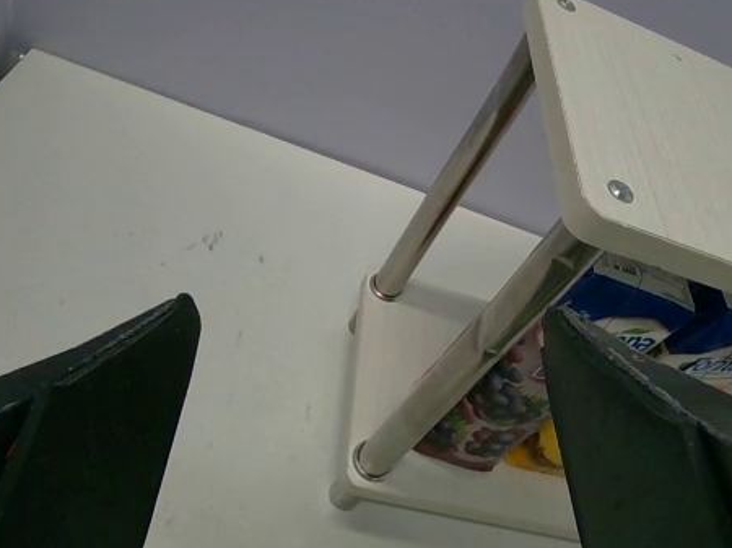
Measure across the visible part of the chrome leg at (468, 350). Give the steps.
Physical size ≈ 2.5 cm
Opposite edges: (455, 338), (487, 368)
Size in pixels = √((487 - 455)² + (368 - 338)²) = 44 px
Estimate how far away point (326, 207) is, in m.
0.69
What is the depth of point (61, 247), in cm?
53.8
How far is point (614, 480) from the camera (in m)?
0.10
